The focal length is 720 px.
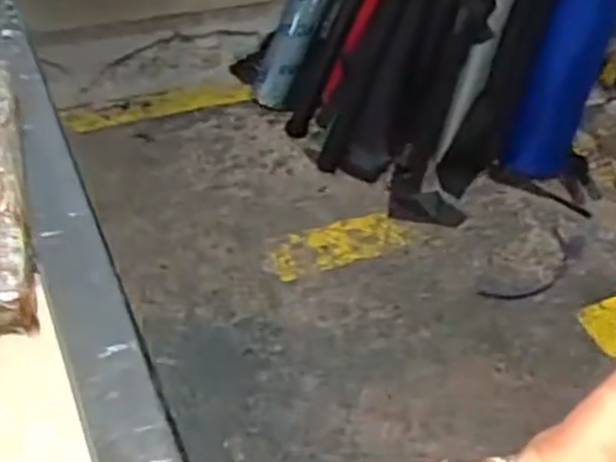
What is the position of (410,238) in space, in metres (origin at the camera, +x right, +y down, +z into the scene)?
(0.261, 0.019, 1.841)

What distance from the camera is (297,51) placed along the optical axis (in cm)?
227.0

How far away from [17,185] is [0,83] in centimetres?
12.7

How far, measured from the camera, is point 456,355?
156.2 centimetres

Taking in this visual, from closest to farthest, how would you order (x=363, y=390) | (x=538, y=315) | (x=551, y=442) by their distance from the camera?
1. (x=551, y=442)
2. (x=363, y=390)
3. (x=538, y=315)

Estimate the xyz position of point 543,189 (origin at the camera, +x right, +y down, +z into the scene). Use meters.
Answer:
(0.647, -0.115, 1.978)

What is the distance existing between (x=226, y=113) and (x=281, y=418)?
1.071 m

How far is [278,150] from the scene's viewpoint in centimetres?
209.5

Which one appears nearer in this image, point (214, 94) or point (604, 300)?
point (604, 300)

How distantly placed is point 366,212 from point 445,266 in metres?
0.277

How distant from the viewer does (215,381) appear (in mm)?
1466

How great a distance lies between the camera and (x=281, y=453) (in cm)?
138.8

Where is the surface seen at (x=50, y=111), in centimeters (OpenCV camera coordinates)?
(-22.1, -10.3, 62.1)

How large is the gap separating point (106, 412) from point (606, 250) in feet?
5.424

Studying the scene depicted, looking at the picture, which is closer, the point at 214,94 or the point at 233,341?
the point at 233,341

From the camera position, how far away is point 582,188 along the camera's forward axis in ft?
6.533

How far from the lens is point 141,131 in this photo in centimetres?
215.6

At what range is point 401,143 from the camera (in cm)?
200.5

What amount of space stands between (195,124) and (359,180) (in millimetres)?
527

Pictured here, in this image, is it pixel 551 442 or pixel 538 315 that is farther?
pixel 538 315

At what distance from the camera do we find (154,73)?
225.4 centimetres

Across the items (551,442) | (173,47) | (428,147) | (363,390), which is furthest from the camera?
(173,47)
